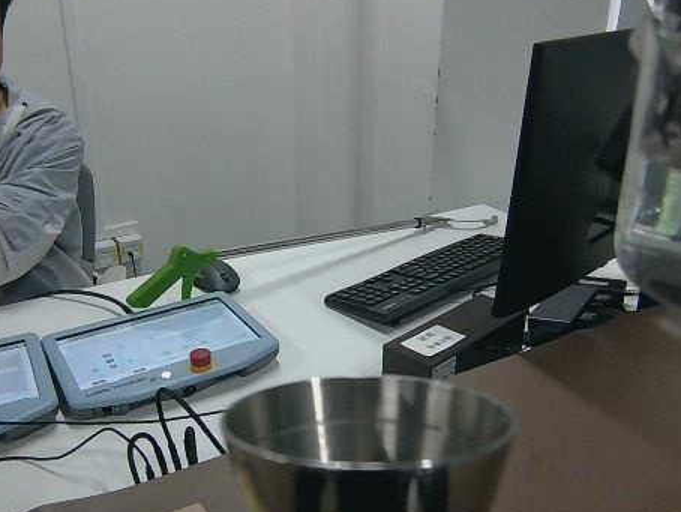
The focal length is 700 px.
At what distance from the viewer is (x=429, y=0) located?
2207 millimetres

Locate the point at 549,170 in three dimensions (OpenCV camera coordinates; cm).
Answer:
(24.1, -9.8, 82.6)

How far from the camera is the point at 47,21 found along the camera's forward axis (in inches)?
87.59

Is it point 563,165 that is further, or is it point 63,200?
point 63,200

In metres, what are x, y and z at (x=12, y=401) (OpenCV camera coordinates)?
(-0.411, 0.182, 0.848)

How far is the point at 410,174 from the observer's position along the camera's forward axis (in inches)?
95.65

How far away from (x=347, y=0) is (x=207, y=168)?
2.602 ft

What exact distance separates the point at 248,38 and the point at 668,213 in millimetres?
2610

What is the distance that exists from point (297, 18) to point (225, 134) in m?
0.510

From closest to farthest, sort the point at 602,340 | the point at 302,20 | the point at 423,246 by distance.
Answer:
1. the point at 602,340
2. the point at 423,246
3. the point at 302,20

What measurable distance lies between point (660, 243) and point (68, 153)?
48.56 inches

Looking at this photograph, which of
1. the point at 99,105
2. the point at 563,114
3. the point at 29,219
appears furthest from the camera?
the point at 99,105

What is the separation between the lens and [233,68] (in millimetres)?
2615

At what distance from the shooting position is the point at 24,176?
3.814 feet

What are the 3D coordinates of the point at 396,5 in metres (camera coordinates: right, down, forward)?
(0.180, -0.808, 2.315)

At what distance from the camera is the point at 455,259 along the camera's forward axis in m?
1.314

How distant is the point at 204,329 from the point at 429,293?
0.380 m

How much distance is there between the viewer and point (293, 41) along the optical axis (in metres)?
2.713

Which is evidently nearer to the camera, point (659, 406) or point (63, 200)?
point (659, 406)

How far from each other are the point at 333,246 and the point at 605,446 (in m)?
0.839

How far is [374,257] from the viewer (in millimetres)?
1381

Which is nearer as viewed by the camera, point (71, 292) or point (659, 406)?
point (659, 406)

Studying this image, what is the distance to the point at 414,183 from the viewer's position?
242.6 centimetres
